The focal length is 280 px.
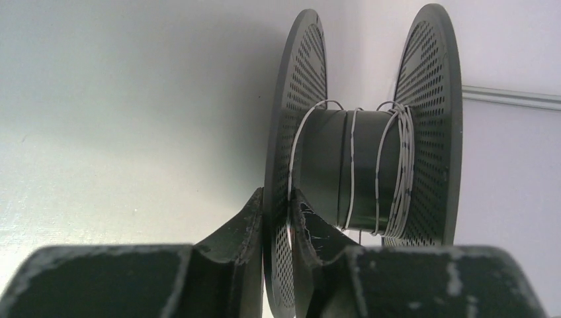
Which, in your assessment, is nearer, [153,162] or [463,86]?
[153,162]

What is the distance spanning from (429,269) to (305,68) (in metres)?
0.145

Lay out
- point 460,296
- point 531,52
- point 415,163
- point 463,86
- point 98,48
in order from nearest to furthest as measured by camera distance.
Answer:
1. point 460,296
2. point 98,48
3. point 415,163
4. point 531,52
5. point 463,86

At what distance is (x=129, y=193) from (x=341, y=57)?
22.6cm

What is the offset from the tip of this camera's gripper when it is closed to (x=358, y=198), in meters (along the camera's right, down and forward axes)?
(0.046, 0.005, 0.016)

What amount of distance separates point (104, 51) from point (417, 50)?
0.160 metres

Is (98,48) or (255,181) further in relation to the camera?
(255,181)

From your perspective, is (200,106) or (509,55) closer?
(200,106)

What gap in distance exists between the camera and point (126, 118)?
0.140m

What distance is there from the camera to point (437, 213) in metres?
0.120

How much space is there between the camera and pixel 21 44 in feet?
0.342

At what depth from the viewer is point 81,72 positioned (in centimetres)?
12.1

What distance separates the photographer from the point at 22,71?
0.107m

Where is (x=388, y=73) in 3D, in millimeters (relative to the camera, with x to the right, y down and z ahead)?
(145, -117, 385)

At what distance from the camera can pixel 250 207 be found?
0.368 feet

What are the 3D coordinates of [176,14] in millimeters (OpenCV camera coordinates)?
(-54, -75, 145)

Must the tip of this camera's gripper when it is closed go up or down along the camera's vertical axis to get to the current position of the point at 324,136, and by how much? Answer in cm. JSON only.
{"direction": "up", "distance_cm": 3.2}

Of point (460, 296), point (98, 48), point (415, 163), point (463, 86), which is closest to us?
point (460, 296)

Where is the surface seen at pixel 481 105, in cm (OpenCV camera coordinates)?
(52.3, -14.2, 73.9)

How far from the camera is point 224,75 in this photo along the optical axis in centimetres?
17.9

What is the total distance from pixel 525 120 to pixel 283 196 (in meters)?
0.818

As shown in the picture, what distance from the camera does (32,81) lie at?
10.9 centimetres

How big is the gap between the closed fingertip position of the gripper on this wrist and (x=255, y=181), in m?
0.084

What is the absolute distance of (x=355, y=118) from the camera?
175 millimetres

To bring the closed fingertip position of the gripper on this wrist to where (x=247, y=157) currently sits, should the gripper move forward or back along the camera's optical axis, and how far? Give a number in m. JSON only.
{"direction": "forward", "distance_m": 0.067}

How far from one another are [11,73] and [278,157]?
0.105m

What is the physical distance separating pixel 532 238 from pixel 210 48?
2.659 feet
